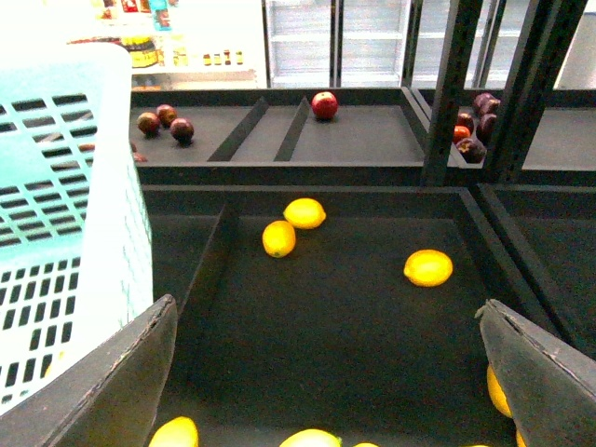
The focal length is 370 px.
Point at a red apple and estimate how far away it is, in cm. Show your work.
Pixel: (324, 104)
Edge pixels: (325, 91), (325, 120)
Size in pixels = 120 - 91 = 29 px
Real size ~ 10.6 cm
Depth = focal length * real size / size in pixels = 370 * 10.6 / 29 = 135.2 cm
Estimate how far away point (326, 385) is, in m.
0.534
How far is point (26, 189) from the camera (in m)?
0.343
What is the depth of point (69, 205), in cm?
37.5
